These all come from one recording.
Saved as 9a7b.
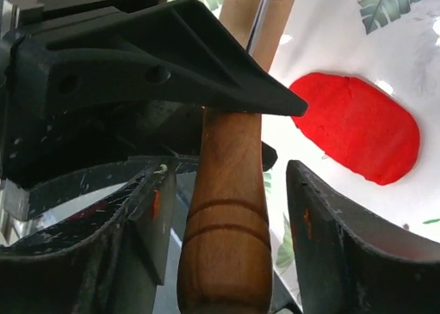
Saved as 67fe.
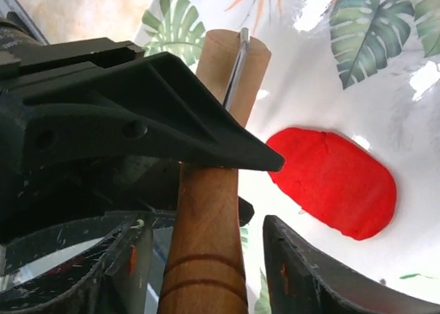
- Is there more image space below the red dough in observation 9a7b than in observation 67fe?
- yes
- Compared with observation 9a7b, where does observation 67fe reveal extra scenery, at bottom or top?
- top
